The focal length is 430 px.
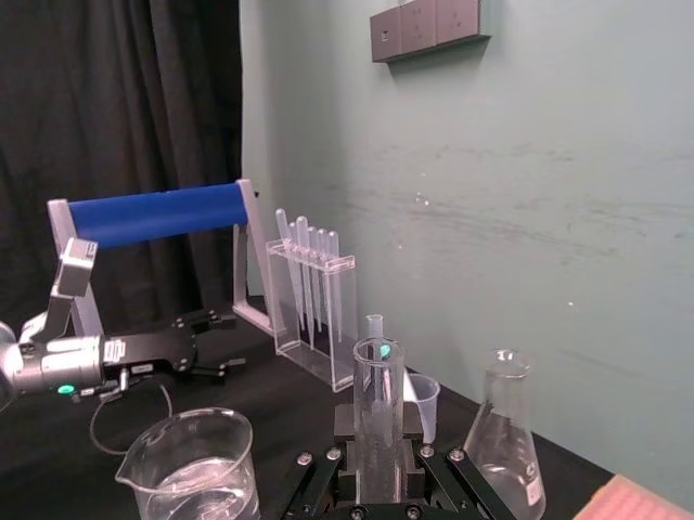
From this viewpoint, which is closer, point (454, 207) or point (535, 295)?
point (535, 295)

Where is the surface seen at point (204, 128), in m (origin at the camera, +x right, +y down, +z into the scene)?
(-0.341, -0.323, 1.006)

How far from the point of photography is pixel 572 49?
622 millimetres

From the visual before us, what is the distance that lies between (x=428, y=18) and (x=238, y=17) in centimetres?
71.0

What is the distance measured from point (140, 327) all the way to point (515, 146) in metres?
0.79

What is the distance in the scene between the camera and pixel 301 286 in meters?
0.69

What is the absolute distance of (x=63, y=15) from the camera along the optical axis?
1.02m

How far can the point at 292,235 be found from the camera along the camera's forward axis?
0.65 meters

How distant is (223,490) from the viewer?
1.050 feet

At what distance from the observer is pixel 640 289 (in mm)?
622

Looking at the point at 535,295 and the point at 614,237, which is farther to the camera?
the point at 535,295

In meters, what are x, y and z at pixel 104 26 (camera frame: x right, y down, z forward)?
(-0.591, -0.578, 1.024)

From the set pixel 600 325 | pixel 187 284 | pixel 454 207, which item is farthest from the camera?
pixel 187 284

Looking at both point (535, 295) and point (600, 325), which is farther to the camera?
point (535, 295)

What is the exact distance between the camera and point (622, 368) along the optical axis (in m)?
0.67

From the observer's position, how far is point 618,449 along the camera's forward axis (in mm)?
703

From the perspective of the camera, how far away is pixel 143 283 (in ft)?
3.93

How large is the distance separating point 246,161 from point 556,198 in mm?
1196

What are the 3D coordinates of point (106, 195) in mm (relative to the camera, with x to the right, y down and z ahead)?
(-658, -188, 1154)

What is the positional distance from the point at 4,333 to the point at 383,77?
827 millimetres

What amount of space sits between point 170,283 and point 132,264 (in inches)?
4.78

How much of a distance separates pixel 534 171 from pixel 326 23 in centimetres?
67.2

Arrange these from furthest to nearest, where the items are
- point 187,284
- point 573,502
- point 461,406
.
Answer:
point 187,284, point 461,406, point 573,502
